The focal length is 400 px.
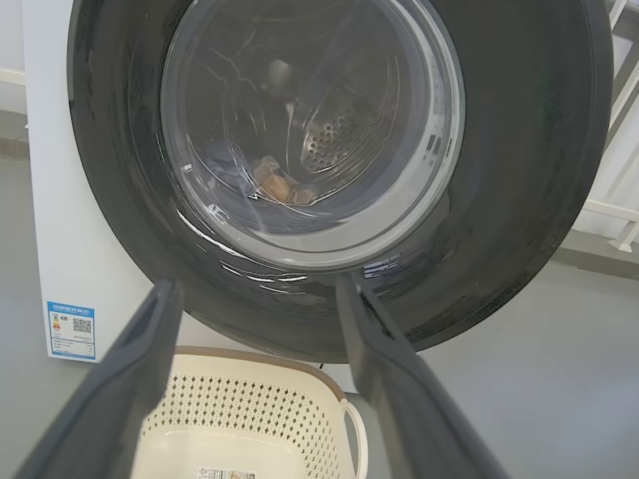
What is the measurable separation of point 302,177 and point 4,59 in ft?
3.28

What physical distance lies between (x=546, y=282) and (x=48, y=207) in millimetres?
1376

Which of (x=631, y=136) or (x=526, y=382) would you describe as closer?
(x=526, y=382)

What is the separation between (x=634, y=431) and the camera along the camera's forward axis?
0.83m

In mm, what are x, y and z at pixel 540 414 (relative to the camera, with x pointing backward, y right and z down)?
(-793, 412, 329)

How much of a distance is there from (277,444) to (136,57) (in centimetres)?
52.3

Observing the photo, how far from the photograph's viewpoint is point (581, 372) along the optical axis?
956 mm

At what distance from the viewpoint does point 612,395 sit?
36.02 inches

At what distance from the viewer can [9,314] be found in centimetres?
58.8

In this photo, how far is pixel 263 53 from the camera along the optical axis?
399 mm

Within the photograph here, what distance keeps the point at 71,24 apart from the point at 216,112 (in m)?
0.16

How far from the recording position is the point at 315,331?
41.1 centimetres

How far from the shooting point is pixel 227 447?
21.07 inches

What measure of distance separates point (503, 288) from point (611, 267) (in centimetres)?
139.3

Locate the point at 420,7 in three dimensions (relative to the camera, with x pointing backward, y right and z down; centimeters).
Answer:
(-37.3, 9.7, -22.2)

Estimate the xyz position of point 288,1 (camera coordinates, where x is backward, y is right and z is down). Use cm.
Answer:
(-37.1, -3.0, -23.6)

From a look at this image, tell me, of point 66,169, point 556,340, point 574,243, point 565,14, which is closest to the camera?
point 565,14

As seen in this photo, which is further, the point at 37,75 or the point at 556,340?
the point at 556,340

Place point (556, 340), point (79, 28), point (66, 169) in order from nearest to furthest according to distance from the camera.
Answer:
point (79, 28) → point (66, 169) → point (556, 340)

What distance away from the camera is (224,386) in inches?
21.01

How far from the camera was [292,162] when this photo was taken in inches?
18.55

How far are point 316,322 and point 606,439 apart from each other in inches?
27.78

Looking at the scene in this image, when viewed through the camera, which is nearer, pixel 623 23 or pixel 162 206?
pixel 162 206
